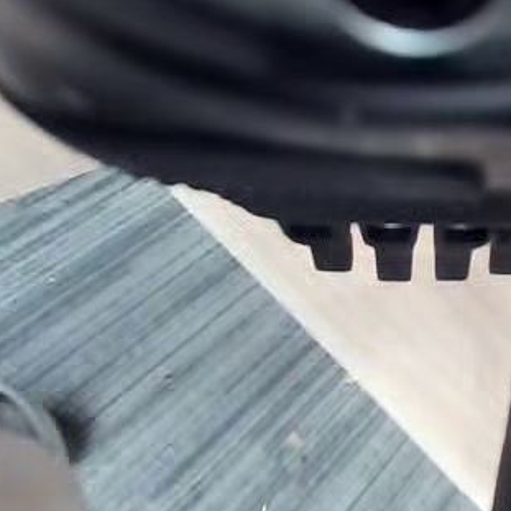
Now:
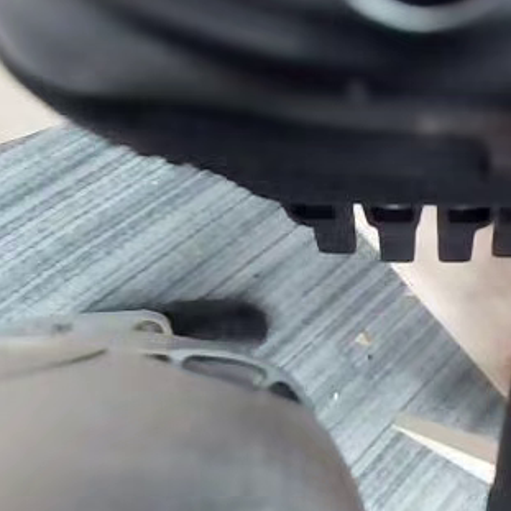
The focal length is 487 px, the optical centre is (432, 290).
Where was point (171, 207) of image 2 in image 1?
[70, 307]
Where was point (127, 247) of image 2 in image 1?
[17, 355]
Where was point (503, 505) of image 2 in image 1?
on the gripper
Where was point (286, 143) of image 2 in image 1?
on the gripper
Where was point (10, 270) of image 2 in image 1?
out of view
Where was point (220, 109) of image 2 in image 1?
on the gripper
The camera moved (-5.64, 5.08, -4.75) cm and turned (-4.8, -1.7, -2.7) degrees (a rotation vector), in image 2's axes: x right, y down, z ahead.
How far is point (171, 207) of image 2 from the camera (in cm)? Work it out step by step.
Match in image 1: (70, 307)
Lens distortion: small
Corrected for the turn = (70, 307) rotated by (4.8, 1.7, 2.7) degrees = (92, 250)
Disparity in x = 92 - 171 = -79 px
Pixels from centre = 92 - 432 = -340 px
Depth = (focal length * move right - pixels from centre * move ahead) / disparity = (487 * (-5.64) - (-340) * (-4.75)) / (-79) = (-2746.68 - 1615) / (-79) = -4361.68 / (-79) = 55.2 cm
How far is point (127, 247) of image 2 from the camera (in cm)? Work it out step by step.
Match in image 1: (17, 355)
Lens distortion: small
Corrected for the turn = (17, 355) rotated by (4.8, 1.7, 2.7) degrees = (42, 294)
Disparity in x = 42 - 127 = -85 px
Pixels from centre = 42 - 432 = -390 px
Depth = (focal length * move right - pixels from centre * move ahead) / disparity = (487 * (-5.64) - (-390) * (-4.75)) / (-85) = (-2746.68 - 1852.5) / (-85) = -4599.18 / (-85) = 54.1 cm
